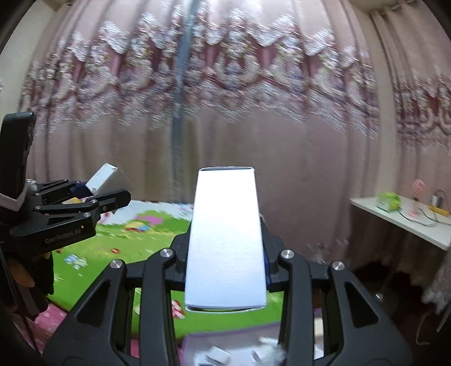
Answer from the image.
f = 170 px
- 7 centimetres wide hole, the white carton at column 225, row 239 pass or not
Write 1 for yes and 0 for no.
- 1
